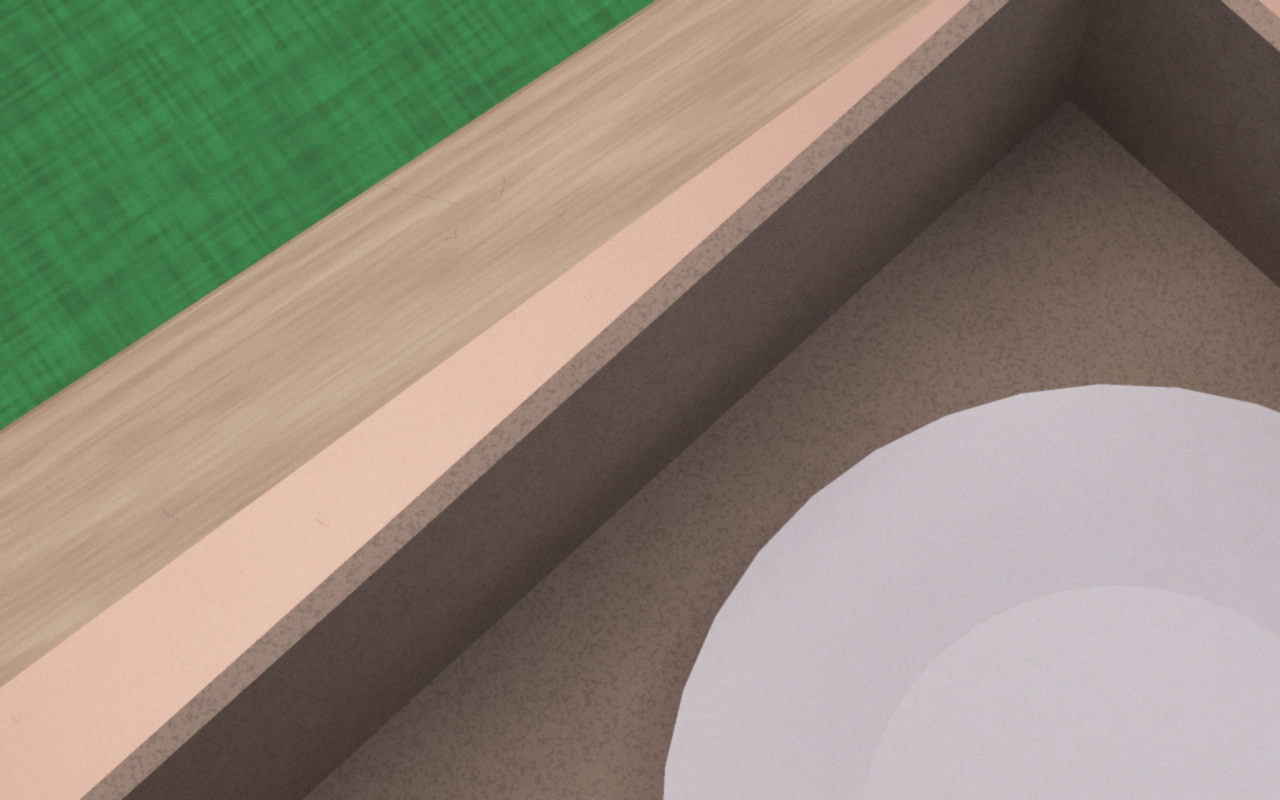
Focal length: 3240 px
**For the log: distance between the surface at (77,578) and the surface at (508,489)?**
Approximately 16.0 centimeters

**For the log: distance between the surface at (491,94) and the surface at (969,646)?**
Approximately 83.4 centimeters

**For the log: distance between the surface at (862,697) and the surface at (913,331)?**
Approximately 11.1 centimeters

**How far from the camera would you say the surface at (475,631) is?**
Approximately 89.2 centimeters

